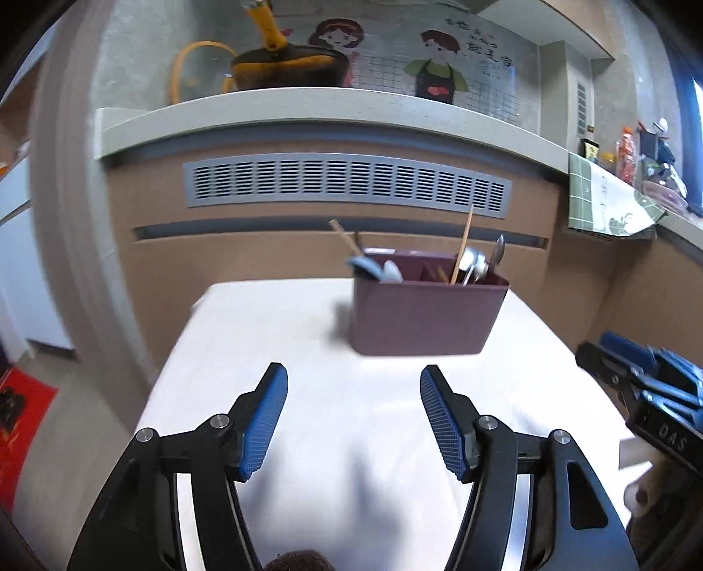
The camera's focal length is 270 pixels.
### So which is further, the spot at pixel (x=220, y=104) or the spot at pixel (x=346, y=424)?
The spot at pixel (x=220, y=104) is more distant.

### The spot at pixel (x=270, y=245) is it farther from camera than the spot at pixel (x=286, y=453)?
yes

### Where along the depth axis is the spot at pixel (x=329, y=236), counting from the camera?
455 mm or so.

